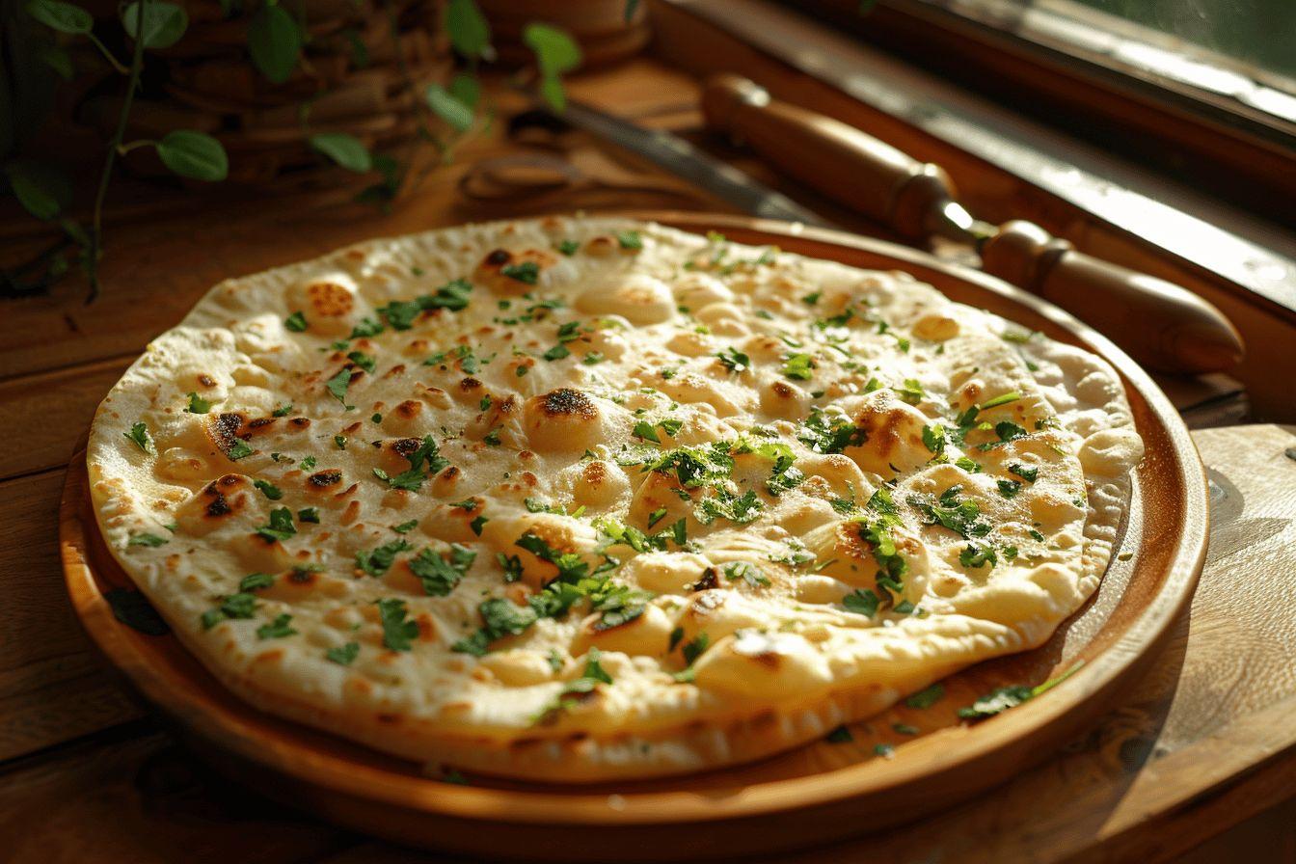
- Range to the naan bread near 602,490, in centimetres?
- 44.4 centimetres
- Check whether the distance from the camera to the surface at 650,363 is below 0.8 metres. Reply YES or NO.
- YES
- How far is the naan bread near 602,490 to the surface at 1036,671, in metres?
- 0.120 metres
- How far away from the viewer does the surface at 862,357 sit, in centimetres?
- 50.2 centimetres
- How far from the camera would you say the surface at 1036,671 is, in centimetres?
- 40.9 centimetres
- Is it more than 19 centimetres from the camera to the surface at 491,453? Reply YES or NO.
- YES
